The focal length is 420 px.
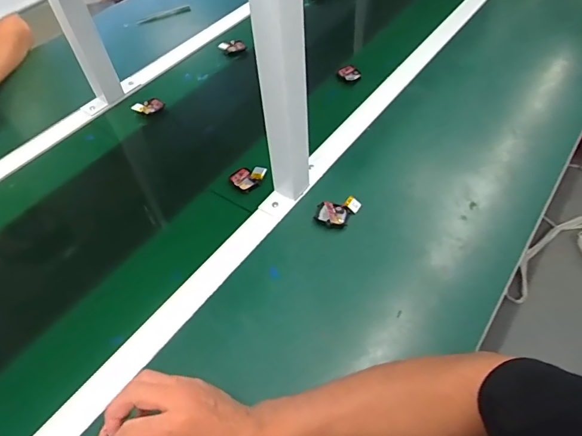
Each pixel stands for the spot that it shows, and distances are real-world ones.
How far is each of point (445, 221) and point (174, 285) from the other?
1.272ft

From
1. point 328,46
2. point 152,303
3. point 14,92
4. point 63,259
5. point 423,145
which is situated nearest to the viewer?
point 152,303

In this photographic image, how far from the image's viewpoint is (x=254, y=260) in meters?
0.560

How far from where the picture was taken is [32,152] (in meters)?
0.738

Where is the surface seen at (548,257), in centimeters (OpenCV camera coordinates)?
(73.9, 11.2, 121.0)

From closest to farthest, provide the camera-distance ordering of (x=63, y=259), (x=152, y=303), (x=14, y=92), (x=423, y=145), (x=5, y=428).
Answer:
(x=5, y=428) → (x=152, y=303) → (x=423, y=145) → (x=14, y=92) → (x=63, y=259)

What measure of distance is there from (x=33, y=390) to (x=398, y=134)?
25.22 inches

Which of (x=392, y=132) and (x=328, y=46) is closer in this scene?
(x=392, y=132)

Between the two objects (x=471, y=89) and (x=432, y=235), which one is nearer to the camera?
(x=432, y=235)

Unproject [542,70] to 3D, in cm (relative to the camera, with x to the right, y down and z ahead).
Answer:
(43.7, -25.6, 73.2)

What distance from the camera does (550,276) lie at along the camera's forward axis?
117.7cm

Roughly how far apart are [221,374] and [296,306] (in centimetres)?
11.7

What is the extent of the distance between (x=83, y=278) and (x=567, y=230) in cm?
140.0

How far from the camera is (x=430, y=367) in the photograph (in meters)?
0.404

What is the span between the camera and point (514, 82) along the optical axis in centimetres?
72.8

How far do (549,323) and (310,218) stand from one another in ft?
2.933

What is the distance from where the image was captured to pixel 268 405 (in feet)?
1.304

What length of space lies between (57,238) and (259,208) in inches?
28.17

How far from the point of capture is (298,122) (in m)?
0.529

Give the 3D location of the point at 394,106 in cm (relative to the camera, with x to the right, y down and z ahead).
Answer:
(18.0, -19.5, 73.7)

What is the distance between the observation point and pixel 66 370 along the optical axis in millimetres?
521

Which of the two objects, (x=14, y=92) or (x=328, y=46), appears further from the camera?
(x=328, y=46)

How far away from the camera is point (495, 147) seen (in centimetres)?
65.7
